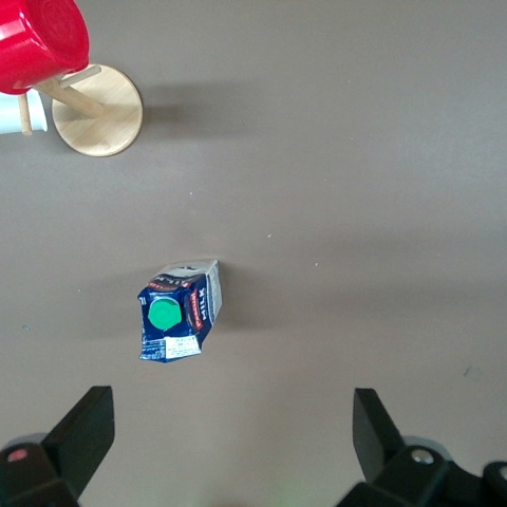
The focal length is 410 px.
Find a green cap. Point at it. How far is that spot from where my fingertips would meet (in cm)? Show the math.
Where the fingertips would meet: pixel (233, 412), depth ≈ 16.4 cm
Green cap: pixel (165, 316), depth ≈ 42.7 cm
Ahead = object depth - fingertip depth = 42.7 - 16.4 = 26.3 cm
Right of the fingertips ≈ -8.7 cm
Down from the fingertips ≈ -0.1 cm
Straight-line distance = √(ahead² + right² + down²) = √(26.3² + (-8.7)² + (-0.1)²) = 27.7 cm
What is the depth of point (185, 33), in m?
0.567
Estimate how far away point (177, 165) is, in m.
0.595
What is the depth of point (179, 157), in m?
0.594
